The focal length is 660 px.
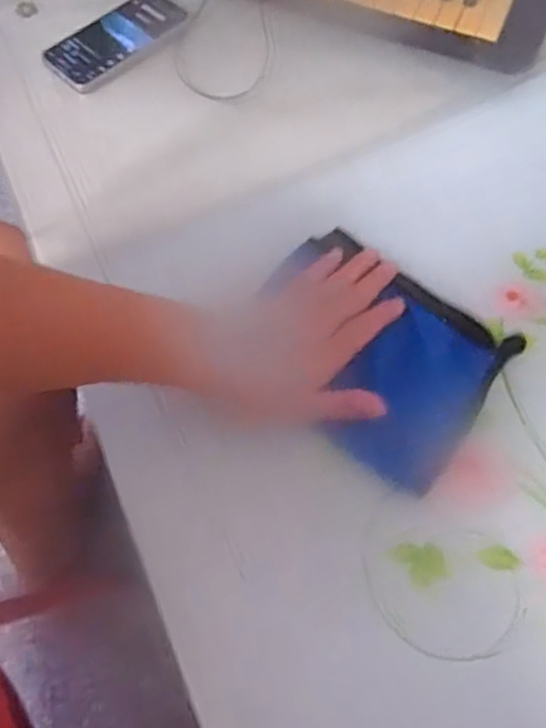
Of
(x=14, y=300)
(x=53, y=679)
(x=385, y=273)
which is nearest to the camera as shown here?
(x=14, y=300)

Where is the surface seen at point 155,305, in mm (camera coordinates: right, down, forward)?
(-82, -43, 455)

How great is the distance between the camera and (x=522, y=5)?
0.663 metres

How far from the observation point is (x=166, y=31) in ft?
2.300

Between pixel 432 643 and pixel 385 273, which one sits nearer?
pixel 432 643

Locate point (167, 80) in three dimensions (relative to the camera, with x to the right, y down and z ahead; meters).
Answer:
(-0.113, -0.303, 0.660)

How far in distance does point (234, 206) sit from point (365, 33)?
0.257 m

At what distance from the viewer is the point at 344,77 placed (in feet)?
2.055

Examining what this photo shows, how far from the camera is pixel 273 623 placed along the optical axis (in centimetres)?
49.6

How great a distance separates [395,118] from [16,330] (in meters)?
0.410

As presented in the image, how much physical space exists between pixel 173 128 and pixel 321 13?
0.235m

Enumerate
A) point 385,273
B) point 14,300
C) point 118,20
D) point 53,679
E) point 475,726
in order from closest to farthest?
point 14,300 < point 475,726 < point 385,273 < point 118,20 < point 53,679

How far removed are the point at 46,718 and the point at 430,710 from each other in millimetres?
583

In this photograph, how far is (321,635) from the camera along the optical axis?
1.616ft

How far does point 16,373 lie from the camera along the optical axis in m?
0.427

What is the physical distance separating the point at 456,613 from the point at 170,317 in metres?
0.280

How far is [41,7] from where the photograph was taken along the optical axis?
0.714 metres

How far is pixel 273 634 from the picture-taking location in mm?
494

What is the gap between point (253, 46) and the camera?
0.665m

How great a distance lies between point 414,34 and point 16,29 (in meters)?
0.450

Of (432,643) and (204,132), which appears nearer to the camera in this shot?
(432,643)

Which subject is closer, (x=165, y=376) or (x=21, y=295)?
(x=21, y=295)

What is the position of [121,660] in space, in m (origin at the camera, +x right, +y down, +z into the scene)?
(-0.191, 0.360, 0.897)
